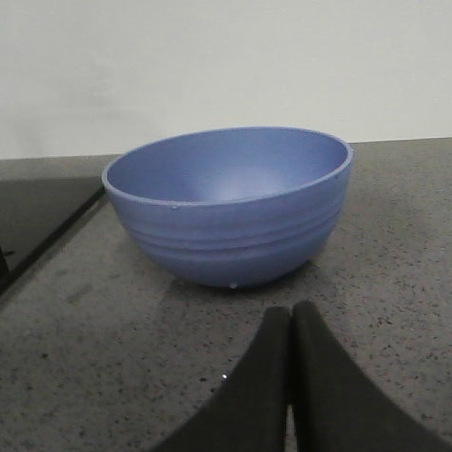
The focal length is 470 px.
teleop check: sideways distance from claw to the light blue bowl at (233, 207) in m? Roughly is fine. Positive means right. -0.03
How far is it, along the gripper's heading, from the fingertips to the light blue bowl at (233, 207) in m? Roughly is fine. 0.11
